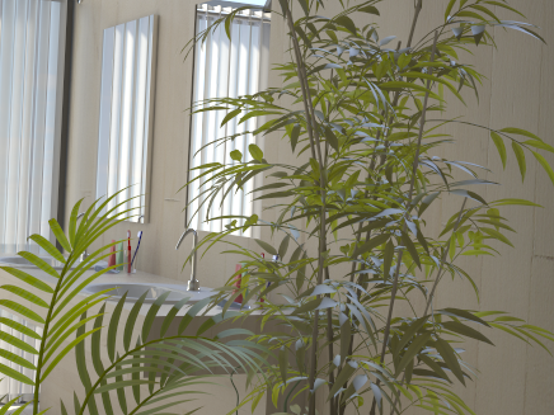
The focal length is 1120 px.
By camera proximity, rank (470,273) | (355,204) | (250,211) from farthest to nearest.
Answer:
(250,211), (470,273), (355,204)

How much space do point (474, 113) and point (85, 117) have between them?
3093 mm

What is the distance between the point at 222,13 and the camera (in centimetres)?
411

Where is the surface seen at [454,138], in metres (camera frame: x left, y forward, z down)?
(-0.45, 2.82, -0.17)

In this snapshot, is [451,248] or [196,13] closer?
[451,248]

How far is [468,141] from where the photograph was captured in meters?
2.77

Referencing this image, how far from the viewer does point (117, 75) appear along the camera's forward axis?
503 centimetres

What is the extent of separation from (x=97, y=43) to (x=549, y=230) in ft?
11.0

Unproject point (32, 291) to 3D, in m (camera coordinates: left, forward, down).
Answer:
(0.92, 4.27, 0.32)

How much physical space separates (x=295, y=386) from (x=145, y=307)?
1.84 feet

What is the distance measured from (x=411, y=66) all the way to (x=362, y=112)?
0.13 m

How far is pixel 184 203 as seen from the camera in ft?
14.3

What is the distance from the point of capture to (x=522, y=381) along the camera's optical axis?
2.56 meters

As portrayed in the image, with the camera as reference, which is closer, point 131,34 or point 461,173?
point 461,173

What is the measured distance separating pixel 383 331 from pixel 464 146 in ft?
2.24

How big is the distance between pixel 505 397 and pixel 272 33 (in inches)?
63.6

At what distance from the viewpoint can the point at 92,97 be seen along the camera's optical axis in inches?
213

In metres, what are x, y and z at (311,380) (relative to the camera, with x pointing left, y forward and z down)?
(-0.07, 2.14, 0.33)

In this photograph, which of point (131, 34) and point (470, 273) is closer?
point (470, 273)

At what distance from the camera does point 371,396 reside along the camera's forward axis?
313 centimetres

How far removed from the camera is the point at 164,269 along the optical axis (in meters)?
4.52

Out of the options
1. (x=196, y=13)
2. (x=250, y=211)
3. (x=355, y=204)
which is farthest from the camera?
(x=196, y=13)

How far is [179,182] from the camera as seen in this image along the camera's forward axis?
4409 millimetres
